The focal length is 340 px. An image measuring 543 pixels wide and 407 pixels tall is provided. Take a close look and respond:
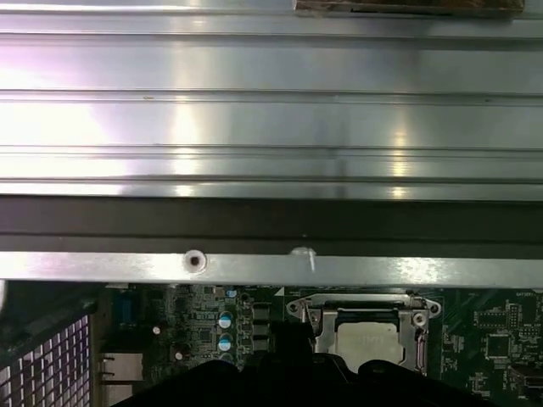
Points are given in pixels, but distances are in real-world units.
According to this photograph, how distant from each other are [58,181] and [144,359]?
0.454 feet

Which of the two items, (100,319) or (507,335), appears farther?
(507,335)

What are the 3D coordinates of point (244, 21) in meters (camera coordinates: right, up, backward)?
(-0.019, 0.134, -0.240)

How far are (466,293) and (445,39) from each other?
18.2 cm

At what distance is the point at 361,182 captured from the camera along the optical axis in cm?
25.0

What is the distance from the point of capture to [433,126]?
0.25m

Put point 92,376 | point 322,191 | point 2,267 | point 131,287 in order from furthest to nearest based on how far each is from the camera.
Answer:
1. point 322,191
2. point 131,287
3. point 92,376
4. point 2,267

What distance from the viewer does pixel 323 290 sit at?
0.23 meters

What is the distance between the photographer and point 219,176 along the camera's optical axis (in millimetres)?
247

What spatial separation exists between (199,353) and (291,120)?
0.576ft

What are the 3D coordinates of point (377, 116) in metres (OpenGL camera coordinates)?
(0.079, 0.067, -0.247)

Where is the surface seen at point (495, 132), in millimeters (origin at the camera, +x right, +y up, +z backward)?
(169, 56, -250)

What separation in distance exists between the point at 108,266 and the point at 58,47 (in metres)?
0.23

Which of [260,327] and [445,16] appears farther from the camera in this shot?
[445,16]

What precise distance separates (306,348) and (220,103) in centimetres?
18.0

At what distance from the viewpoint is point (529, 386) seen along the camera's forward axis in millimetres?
217

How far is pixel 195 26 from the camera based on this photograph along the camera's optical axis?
237 millimetres

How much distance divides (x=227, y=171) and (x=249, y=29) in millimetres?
104

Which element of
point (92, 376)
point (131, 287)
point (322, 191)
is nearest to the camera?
point (92, 376)

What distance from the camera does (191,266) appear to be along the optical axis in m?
0.07

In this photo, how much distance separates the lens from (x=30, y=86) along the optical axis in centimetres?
22.9

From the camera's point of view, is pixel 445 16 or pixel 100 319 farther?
pixel 445 16

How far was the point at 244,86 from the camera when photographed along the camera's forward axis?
241mm
